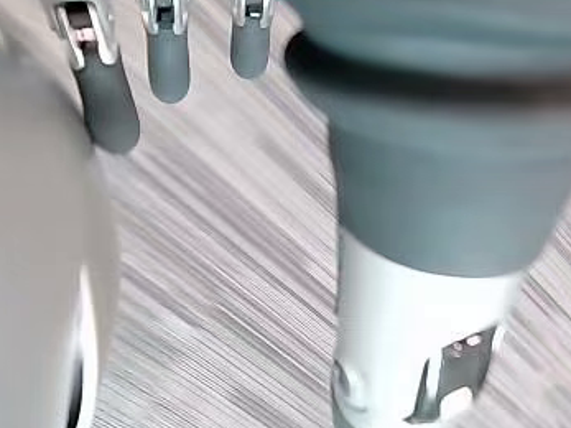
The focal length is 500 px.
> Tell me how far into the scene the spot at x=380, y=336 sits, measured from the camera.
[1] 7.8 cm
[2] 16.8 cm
1
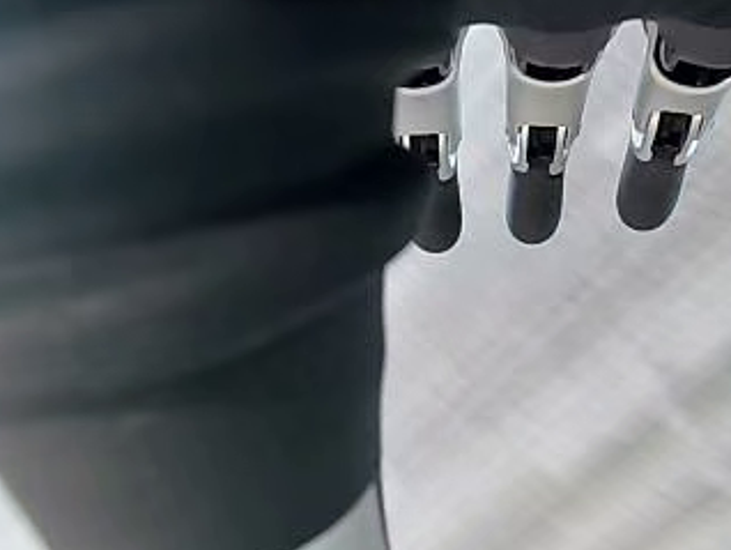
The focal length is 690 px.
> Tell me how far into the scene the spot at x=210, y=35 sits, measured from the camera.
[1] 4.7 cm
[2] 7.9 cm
1
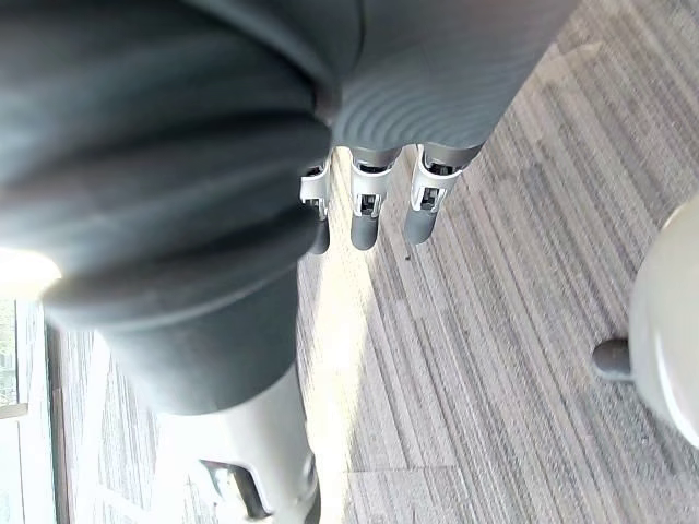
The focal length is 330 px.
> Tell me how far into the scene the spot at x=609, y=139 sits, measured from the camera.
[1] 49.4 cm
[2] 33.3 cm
1
